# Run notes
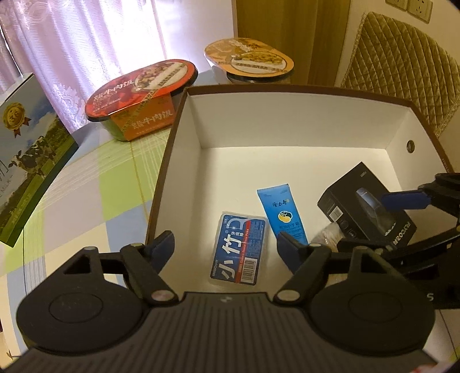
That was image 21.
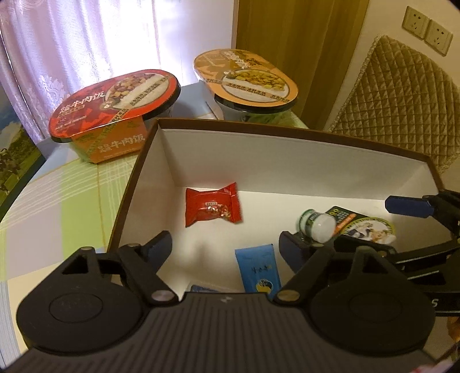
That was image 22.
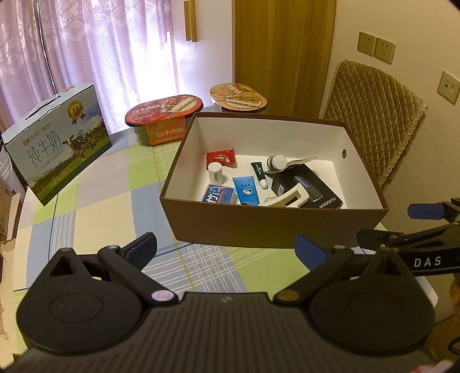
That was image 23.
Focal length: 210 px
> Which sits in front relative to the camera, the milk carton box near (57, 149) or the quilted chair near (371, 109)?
It looks like the milk carton box is nearer.
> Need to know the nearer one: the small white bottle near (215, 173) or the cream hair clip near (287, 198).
That would be the cream hair clip.
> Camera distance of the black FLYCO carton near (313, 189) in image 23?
The black FLYCO carton near (313, 189) in image 23 sits about 38.0 cm away.
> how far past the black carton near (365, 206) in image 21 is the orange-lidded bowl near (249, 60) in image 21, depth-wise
11.3 cm.
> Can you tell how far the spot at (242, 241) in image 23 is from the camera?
The camera is 34.1 cm from the spot at (242, 241) in image 23.
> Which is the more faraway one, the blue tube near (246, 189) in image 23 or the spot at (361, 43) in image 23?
The more distant is the spot at (361, 43) in image 23.
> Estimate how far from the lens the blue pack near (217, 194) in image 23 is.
That's 39.6 cm.
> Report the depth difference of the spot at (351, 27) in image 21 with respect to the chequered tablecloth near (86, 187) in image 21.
Around 22.1 cm, I think.
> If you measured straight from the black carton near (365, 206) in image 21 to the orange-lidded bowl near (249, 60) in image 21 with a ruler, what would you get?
Around 29.6 cm.
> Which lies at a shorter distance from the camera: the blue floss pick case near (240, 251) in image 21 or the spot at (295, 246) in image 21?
The spot at (295, 246) in image 21 is the nearer one.
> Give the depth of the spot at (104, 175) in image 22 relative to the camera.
29.2 cm or so.
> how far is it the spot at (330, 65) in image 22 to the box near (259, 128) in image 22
It comes to 60.8 cm.
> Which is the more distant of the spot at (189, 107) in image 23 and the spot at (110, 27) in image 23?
The farther one is the spot at (110, 27) in image 23.
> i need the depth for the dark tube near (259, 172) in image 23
About 46.1 cm from the camera.
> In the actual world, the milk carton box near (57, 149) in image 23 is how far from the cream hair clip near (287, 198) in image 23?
Close to 52.6 cm.
